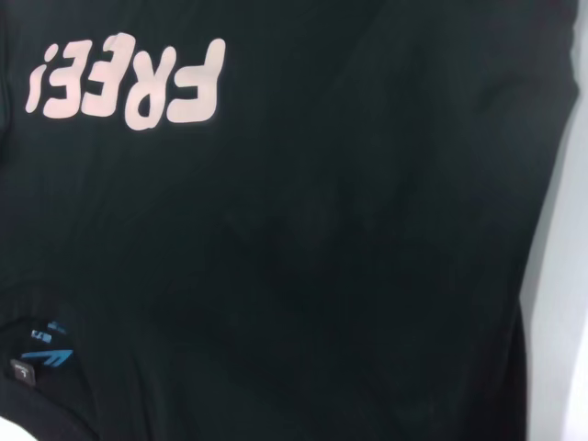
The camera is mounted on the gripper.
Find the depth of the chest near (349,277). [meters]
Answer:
0.23 m.
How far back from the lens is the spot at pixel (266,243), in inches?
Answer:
10 in.
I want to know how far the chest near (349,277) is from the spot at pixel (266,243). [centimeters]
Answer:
5 cm.
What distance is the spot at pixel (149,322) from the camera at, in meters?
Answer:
0.28 m.
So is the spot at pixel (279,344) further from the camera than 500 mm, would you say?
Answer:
No.
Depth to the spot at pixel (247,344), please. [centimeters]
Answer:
25 cm.
